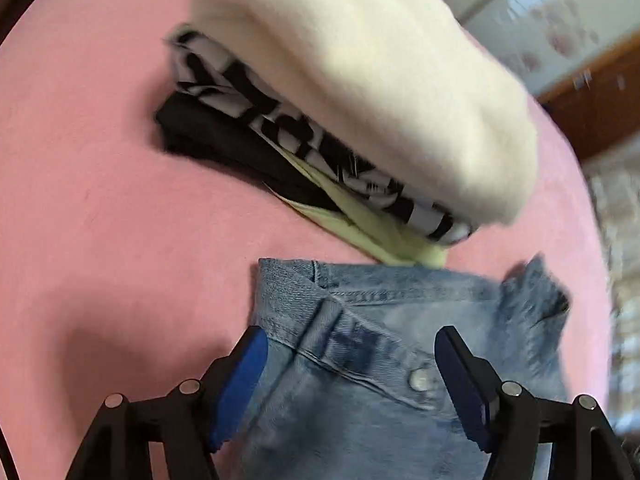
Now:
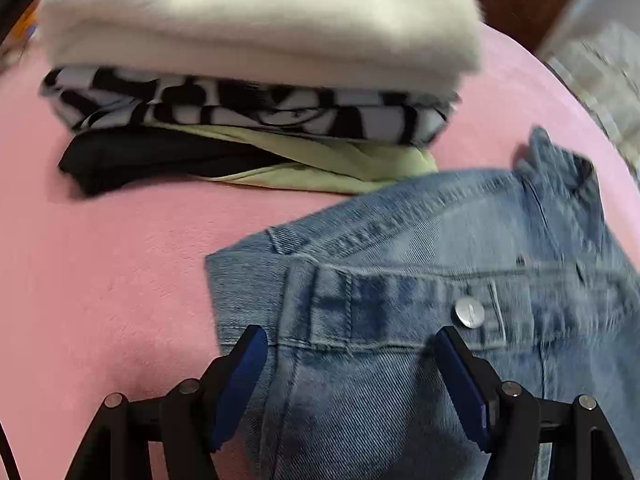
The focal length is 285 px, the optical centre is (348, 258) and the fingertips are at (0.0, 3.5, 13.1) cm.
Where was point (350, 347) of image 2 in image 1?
[344, 373]
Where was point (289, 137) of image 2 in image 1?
[353, 198]
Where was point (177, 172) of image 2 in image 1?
[255, 177]
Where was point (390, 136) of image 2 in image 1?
[425, 229]
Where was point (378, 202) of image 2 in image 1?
[394, 276]
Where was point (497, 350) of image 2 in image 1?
[426, 412]
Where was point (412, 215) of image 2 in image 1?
[412, 295]
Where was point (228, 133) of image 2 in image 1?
[311, 173]
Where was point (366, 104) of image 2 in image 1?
[420, 203]
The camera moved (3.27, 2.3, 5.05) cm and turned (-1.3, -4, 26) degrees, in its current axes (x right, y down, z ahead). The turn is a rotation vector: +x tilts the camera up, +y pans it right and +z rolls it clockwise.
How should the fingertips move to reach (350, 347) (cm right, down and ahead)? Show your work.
Same point in image 1: (344, 373)
Lens distortion: too large to triangulate
Depth: about 12.2 cm
Right of the camera = (x - centre x) * depth / focal length = (350 - 348) * 12.2 / 285 = 0.1 cm
Down from the camera = (y - centre y) * depth / focal length = (347 - 258) * 12.2 / 285 = 3.8 cm
Offset = (right, down, depth) - fingertips = (0.1, 3.8, 12.2) - (0.0, 3.5, 13.1) = (0.1, 0.3, -0.9) cm
Between the fingers? yes
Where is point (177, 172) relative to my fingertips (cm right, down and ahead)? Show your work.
Same point in image 1: (255, 177)
Lens distortion: too large to triangulate
Depth: about 15.1 cm
Right of the camera: about -10.8 cm
Down from the camera: about -5.4 cm
Offset = (right, down, depth) - fingertips = (-10.8, -5.4, 15.1) - (0.0, 3.5, 13.1) = (-10.8, -8.9, 2.0) cm
Between the fingers? no
